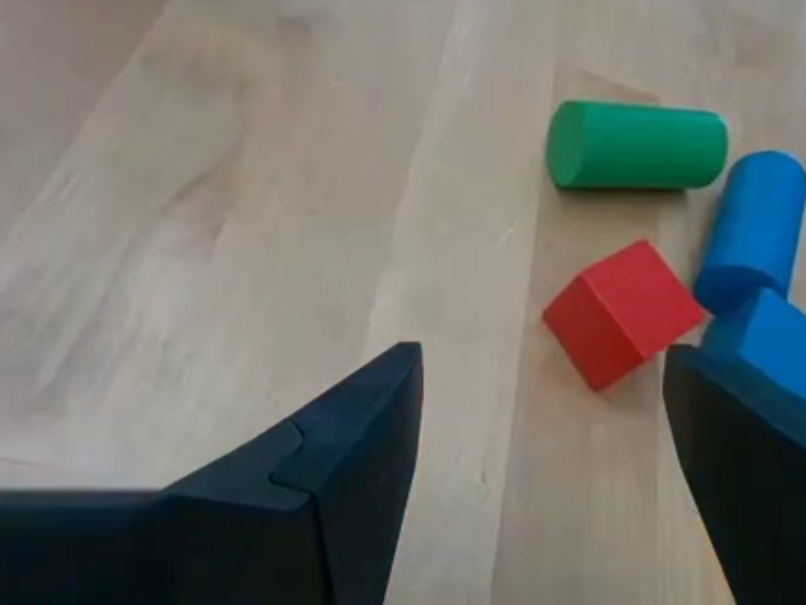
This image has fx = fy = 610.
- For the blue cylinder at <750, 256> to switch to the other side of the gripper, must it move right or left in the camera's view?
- left
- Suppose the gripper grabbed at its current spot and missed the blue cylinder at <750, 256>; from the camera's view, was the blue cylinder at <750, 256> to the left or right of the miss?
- right
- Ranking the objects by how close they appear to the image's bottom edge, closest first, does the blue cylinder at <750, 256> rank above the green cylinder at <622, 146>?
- yes
